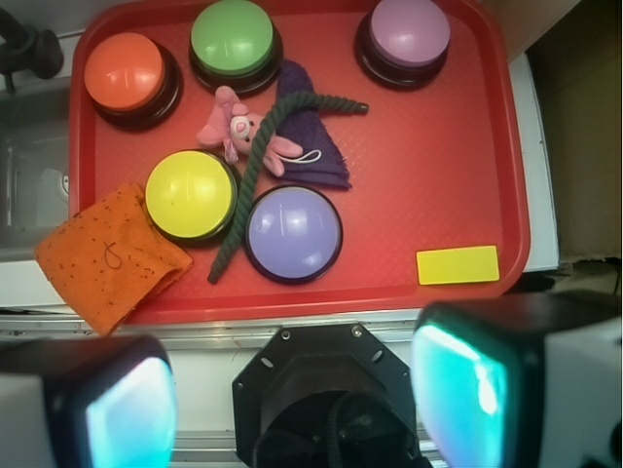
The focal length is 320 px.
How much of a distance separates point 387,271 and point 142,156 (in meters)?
0.248

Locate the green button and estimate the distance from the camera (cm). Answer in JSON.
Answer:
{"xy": [232, 38], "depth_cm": 26.3}

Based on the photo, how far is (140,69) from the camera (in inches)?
10.43

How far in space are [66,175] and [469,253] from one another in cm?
38.2

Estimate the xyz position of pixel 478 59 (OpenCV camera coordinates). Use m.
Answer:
(0.181, -0.177, 0.302)

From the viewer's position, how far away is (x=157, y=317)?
274mm

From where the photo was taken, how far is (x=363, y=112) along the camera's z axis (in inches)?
11.58

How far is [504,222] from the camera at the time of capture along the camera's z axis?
0.963 ft

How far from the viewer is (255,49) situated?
0.264m

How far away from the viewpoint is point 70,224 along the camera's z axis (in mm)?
266

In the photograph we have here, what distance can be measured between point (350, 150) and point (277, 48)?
0.369 feet

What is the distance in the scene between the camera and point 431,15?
26.5 cm

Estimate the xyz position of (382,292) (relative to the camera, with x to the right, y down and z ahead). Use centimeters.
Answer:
(7.6, 4.7, 28.4)

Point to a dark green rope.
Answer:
(255, 173)

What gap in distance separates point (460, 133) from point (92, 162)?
1.140ft

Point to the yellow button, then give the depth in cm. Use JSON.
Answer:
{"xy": [190, 194], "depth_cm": 25.9}

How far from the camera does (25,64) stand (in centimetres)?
28.1
